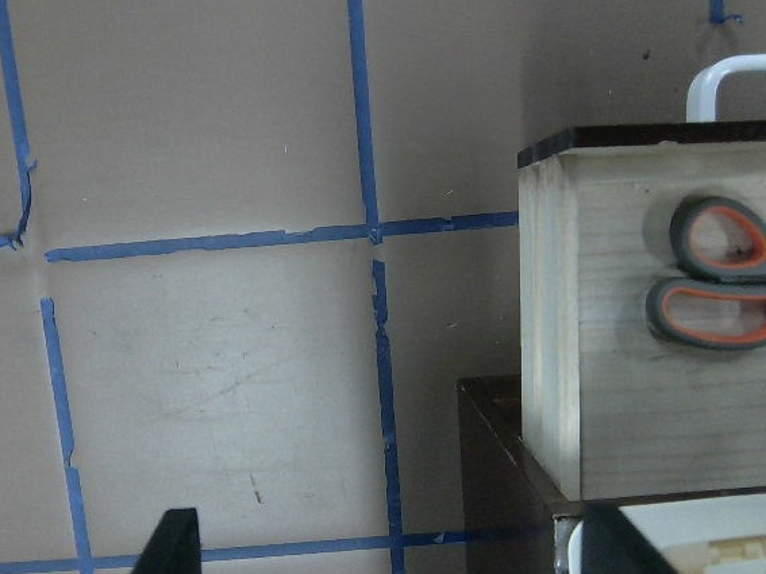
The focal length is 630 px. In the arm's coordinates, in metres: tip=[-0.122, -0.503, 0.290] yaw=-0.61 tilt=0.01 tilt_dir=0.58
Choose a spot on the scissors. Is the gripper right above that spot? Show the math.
Scissors: at (731, 278)
Where the gripper would land: (355, 335)
Gap right in the image ≈ 0.192 m
Gap up in the image ≈ 0.046 m
Image right, in the arm's axes = (cos(yaw), sin(yaw)) = (cos(-0.61), sin(-0.61)) = (0.820, -0.573)
Image up, in the arm's axes = (-sin(yaw), cos(yaw)) = (0.573, 0.820)
Move = gap right * image right + gap up * image up = 0.192 * (0.820, -0.573) + 0.046 * (0.573, 0.820) = (0.184, -0.072) m
New position = tip + move = (-0.122, -0.503) + (0.184, -0.072) = (0.062, -0.575) m
Distance to move = sqrt(0.184^2 + (-0.072)^2) = 0.198 m
Lined up (within 0.02 m)? 0.198 >= 0.02, so no
